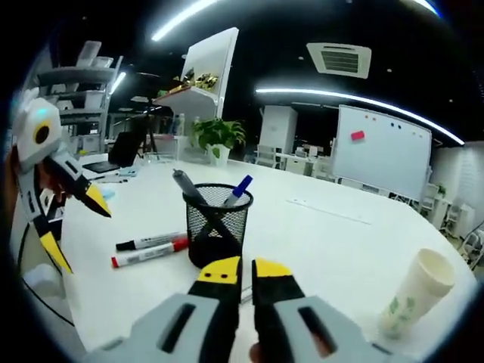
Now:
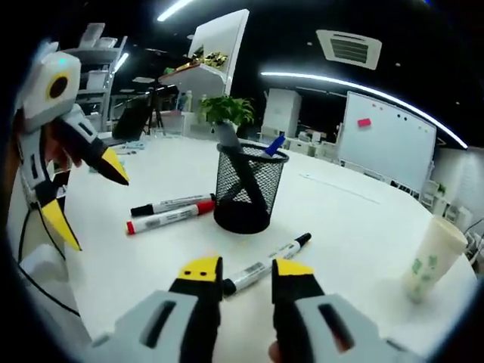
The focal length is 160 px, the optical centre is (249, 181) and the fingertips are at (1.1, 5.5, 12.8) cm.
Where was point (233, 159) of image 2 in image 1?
[197, 207]
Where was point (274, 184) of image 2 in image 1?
[241, 225]
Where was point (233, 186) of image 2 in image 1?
[204, 226]
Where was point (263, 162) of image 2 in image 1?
[225, 211]
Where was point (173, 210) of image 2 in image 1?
[153, 247]
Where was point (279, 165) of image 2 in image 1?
[242, 210]
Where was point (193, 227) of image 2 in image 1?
[170, 263]
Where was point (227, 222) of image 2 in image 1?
[199, 259]
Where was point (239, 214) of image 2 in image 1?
[213, 250]
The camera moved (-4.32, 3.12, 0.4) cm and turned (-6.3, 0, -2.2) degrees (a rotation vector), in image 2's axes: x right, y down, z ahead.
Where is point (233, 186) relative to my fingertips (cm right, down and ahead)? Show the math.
In image 1: (204, 226)
Lens distortion: too large to triangulate
Depth ≈ 17.2 cm
Right of the camera = (x − centre x) × depth ÷ focal length = (233 − 249) × 17.2 ÷ 160 = -1.7 cm
Down from the camera = (y − centre y) × depth ÷ focal length = (186 − 181) × 17.2 ÷ 160 = 0.5 cm
From the fingertips = (right, down, depth) − fingertips = (-1.7, 0.5, 17.2) − (1.1, 5.5, 12.8) = (-2.8, -5.0, 4.4) cm
Between the fingers? no
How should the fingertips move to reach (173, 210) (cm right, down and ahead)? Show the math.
In image 1: (153, 247)
Lens distortion: too large to triangulate
Depth ≈ 18.3 cm
Right of the camera ≈ -9.5 cm
Down from the camera ≈ 3.7 cm
From the fingertips = (right, down, depth) − fingertips = (-9.5, 3.7, 18.3) − (1.1, 5.5, 12.8) = (-10.6, -1.8, 5.5) cm
Between the fingers? no
